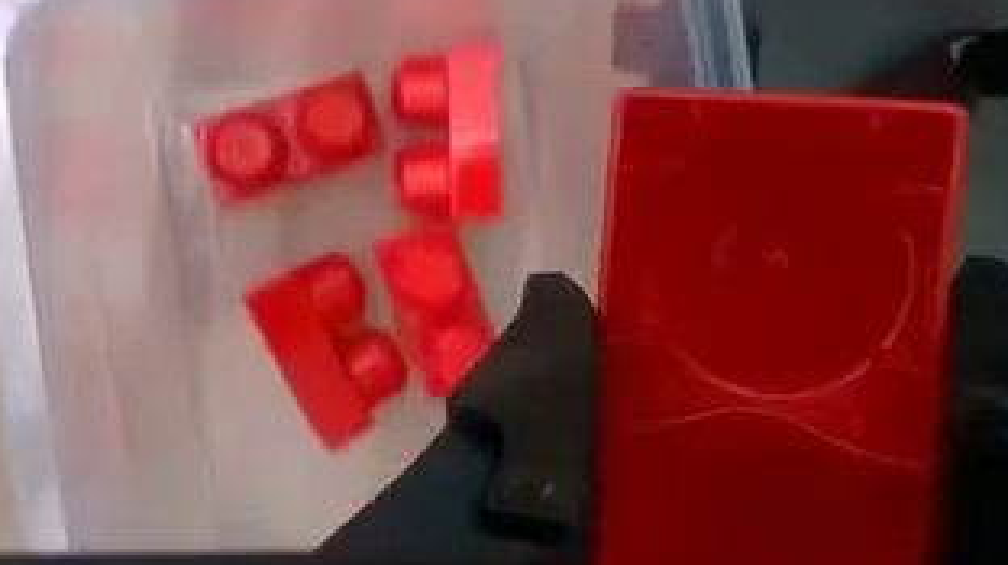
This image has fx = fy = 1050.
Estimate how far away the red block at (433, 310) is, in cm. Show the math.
Real size ≈ 3.2 cm
Endpoints: (397, 323), (480, 295)
Size in the image = √((480 - 397)² + (323 - 295)²) = 88 px
Distance from the camera = focal length · real size / size in the image = 1050 · 3.2 / 88 = 38.2 cm
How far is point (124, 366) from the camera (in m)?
0.38
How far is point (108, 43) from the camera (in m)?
0.38
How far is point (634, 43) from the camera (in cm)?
42.0
